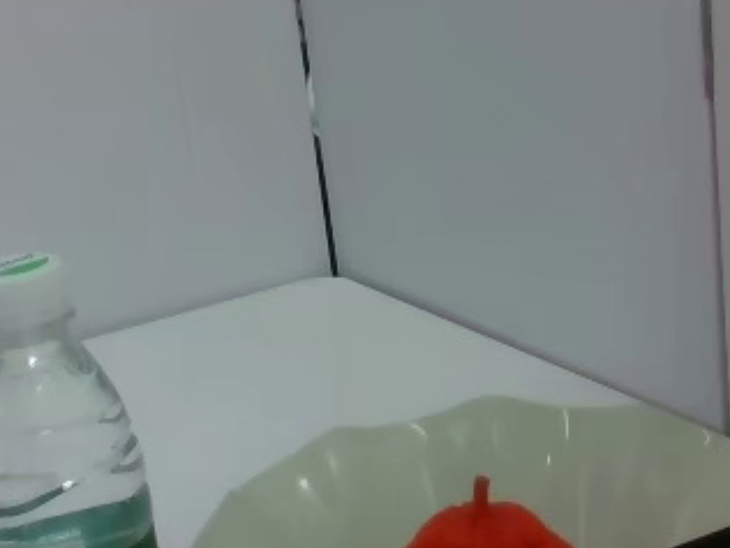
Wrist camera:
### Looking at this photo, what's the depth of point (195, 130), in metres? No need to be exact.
0.94

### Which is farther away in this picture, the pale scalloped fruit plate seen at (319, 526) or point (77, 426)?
pale scalloped fruit plate seen at (319, 526)

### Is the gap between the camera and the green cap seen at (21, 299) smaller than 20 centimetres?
No

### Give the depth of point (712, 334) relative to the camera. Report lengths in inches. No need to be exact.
26

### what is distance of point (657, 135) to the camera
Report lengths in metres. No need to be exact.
0.66

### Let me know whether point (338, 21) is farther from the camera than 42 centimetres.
Yes

